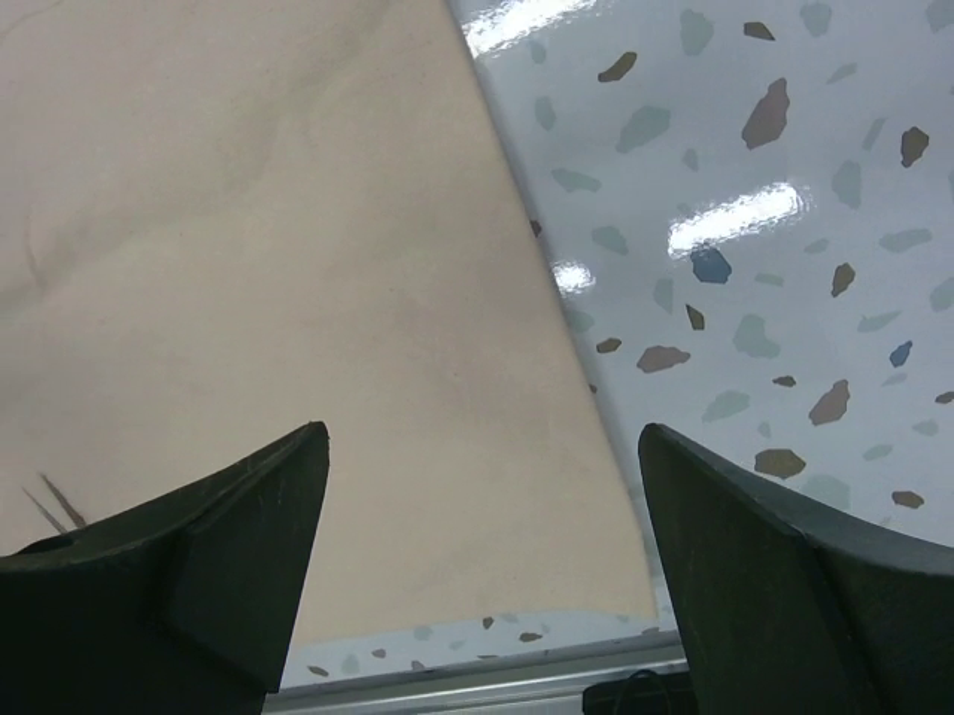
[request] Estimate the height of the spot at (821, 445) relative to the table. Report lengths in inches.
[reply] 0.0 in.
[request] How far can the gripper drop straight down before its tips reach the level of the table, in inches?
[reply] 4.2 in.
